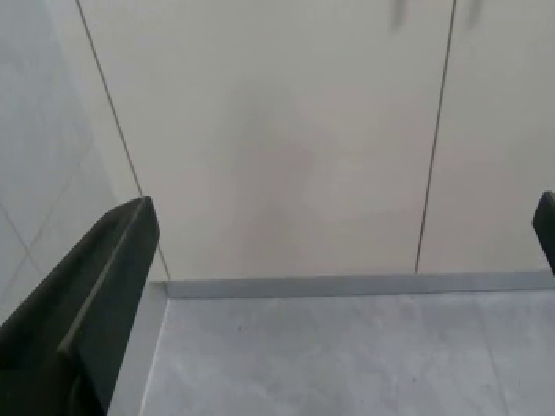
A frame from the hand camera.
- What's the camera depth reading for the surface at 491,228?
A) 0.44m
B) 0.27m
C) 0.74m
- C
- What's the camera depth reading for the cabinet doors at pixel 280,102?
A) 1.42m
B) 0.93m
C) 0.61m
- C
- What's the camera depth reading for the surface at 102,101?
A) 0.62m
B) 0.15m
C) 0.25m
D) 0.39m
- A
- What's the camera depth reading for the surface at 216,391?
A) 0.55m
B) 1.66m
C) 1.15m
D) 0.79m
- D
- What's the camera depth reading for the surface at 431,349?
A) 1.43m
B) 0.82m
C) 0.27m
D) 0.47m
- B
